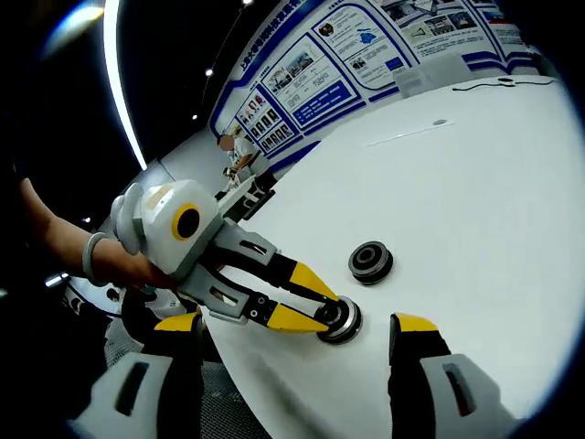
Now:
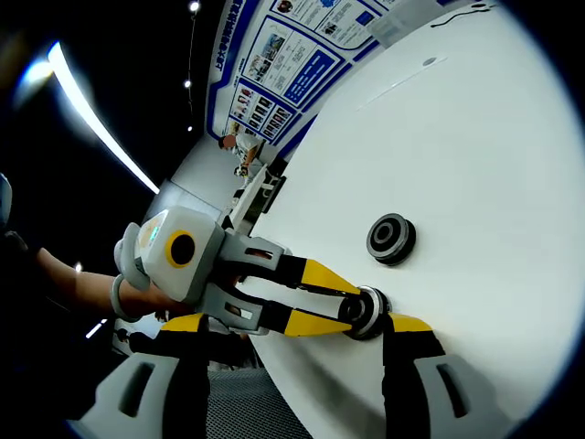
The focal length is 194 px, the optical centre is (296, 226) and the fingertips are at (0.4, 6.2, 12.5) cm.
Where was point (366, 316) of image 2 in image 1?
[340, 321]
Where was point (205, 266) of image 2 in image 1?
[199, 247]
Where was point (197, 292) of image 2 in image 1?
[186, 269]
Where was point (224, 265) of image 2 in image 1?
[216, 251]
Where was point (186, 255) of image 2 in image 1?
[188, 230]
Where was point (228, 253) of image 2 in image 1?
[222, 241]
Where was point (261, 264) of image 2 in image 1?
[254, 258]
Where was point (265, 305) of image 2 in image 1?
[252, 295]
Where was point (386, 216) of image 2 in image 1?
[370, 242]
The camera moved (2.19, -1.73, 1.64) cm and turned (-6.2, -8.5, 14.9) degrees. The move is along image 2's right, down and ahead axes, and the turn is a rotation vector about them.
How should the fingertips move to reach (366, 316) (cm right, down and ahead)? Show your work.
In image 1: (340, 321)
Lens distortion: large, but it has little effect on this depth
Corrected for the turn = (340, 321) rotated by (6.2, 8.5, -14.9) degrees = (390, 283)
Shift in y = 283 − 316 = -33 px
Pixels from centre = 283 − 226 = 57 px
Depth = (focal length × move down − pixels from centre × move ahead) / shift = (194 × (-1.73) − 57 × 1.64) / (-33) = (-335.62 − 93.48) / (-33) = -429.1 / (-33) = 13.0 cm
Right of the camera ≈ 5.4 cm
Down from the camera ≈ 6.9 cm
From the fingertips = (right, down, depth) − fingertips = (5.4, 6.9, 13.0) − (0.4, 6.2, 12.5) = (5.0, 0.7, 0.5) cm
Would closing now pinch that exact spot? maybe
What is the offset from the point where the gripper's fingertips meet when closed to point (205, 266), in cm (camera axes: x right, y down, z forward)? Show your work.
In image 1: (199, 247)
Lens distortion: small
Corrected for the turn = (199, 247) rotated by (6.2, 8.5, -14.9) degrees = (239, 245)
Shift in x = 239 − 205 = 34 px
Pixels from centre = 239 − 296 = -57 px
Depth = (focal length × move right − pixels from centre × move ahead) / shift = (194 × 2.19 − (-57) × 1.64) / 34 = (424.86 − (-93.48)) / 34 = 518.34 / 34 = 15.2 cm
Right of the camera ≈ -7.8 cm
Down from the camera ≈ 3.5 cm
From the fingertips = (right, down, depth) − fingertips = (-7.8, 3.5, 15.2) − (0.4, 6.2, 12.5) = (-8.2, -2.7, 2.7) cm
Would closing now pinch that exact spot? no
